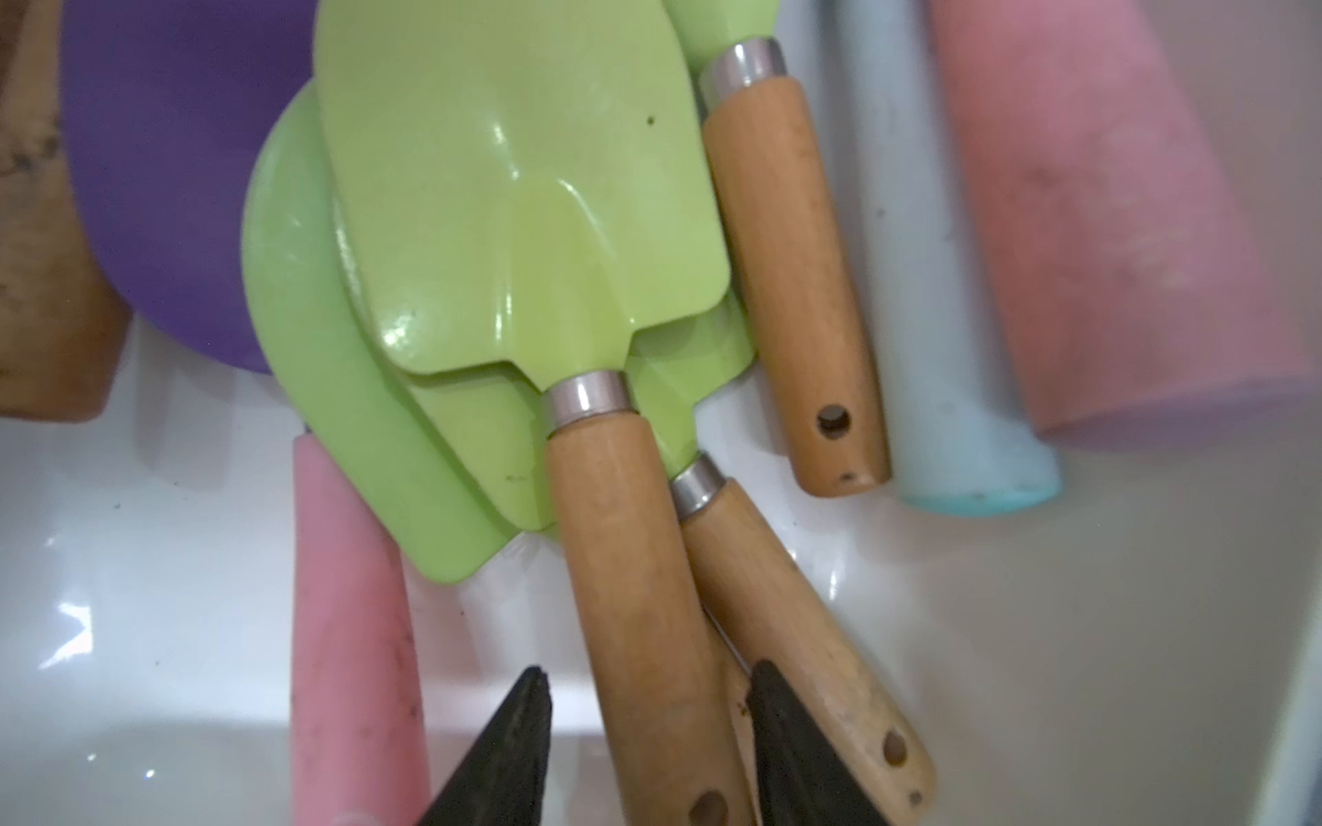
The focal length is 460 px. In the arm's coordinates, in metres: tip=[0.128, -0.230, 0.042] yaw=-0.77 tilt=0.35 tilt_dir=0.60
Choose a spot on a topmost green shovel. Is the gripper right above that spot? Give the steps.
Topmost green shovel: at (521, 214)
Spot straight below the gripper: (649, 684)
Offset right in the image ≈ -0.023 m
Offset up in the image ≈ 0.087 m
Image right, in the arm's axes = (cos(yaw), sin(yaw)) = (cos(-0.77), sin(-0.77)) = (0.718, -0.696)
Image up, in the arm's axes = (-sin(yaw), cos(yaw)) = (0.696, 0.718)
Move = offset right × image right + offset up × image up = -0.023 × (0.718, -0.696) + 0.087 × (0.696, 0.718) = (0.044, 0.078) m
Goal = tip + move = (0.128, -0.230) + (0.044, 0.078) = (0.172, -0.152) m
Length of the move = √(0.044² + 0.078²) = 0.090 m
Lined up (within 0.02 m)? 0.090 ≥ 0.02, so no
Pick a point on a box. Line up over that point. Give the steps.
Box: at (144, 609)
Spot straight below the gripper: (649, 684)
Offset right in the image ≈ -0.121 m
Offset up in the image ≈ 0.007 m
Image right, in the arm's axes = (cos(yaw), sin(yaw)) = (cos(-0.77), sin(-0.77)) = (0.718, -0.696)
Image up, in the arm's axes = (-sin(yaw), cos(yaw)) = (0.696, 0.718)
Move = offset right × image right + offset up × image up = -0.121 × (0.718, -0.696) + 0.007 × (0.696, 0.718) = (-0.082, 0.089) m
Goal = tip + move = (0.128, -0.230) + (-0.082, 0.089) = (0.046, -0.141) m
Length of the move = √((-0.082)² + 0.089²) = 0.121 m
Already lined up (within 0.02 m)? 0.121 ≥ 0.02, so no
